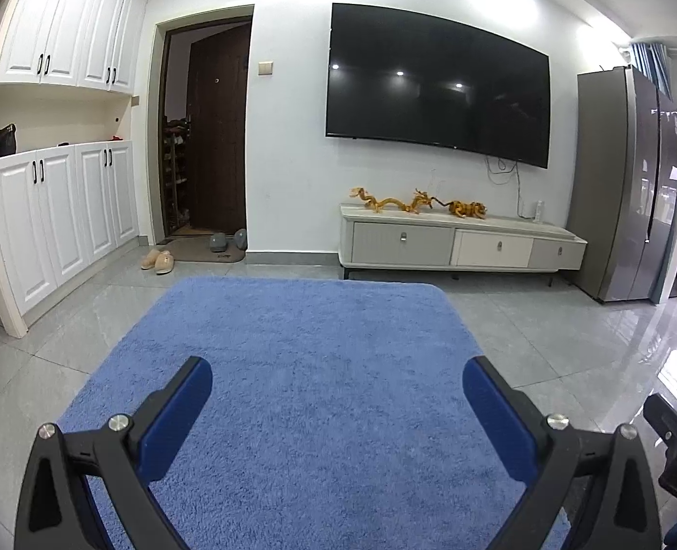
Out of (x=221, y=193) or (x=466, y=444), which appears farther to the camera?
(x=221, y=193)

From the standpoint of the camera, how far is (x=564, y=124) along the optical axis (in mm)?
1606

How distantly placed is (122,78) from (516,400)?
2.734 meters

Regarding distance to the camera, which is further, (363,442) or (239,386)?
(239,386)

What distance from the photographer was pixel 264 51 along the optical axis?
140.8 centimetres

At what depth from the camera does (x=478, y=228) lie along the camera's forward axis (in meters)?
1.619

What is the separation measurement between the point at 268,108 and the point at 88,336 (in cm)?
161.2

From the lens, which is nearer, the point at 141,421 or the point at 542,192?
the point at 141,421

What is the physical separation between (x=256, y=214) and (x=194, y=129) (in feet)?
4.739

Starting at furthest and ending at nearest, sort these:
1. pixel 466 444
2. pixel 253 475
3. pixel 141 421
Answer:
1. pixel 466 444
2. pixel 253 475
3. pixel 141 421

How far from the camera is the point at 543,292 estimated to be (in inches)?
68.93

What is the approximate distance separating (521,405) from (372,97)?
1.771 meters

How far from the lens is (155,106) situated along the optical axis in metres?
1.900

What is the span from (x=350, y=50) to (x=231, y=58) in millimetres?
1340

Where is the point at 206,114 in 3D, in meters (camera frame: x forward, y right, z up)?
(2.295, -1.221, 1.477)

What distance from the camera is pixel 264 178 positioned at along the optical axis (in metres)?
1.742

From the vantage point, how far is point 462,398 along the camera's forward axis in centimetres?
34.2

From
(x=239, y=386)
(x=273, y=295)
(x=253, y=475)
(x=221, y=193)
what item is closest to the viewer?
(x=253, y=475)

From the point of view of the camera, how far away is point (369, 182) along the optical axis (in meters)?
1.770

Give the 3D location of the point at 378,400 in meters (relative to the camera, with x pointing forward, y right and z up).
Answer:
(0.346, 0.050, -0.155)

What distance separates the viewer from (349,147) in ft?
5.499

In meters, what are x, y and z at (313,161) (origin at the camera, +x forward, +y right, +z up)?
(1.707, -0.149, 0.682)

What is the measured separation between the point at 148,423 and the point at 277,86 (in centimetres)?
188.0
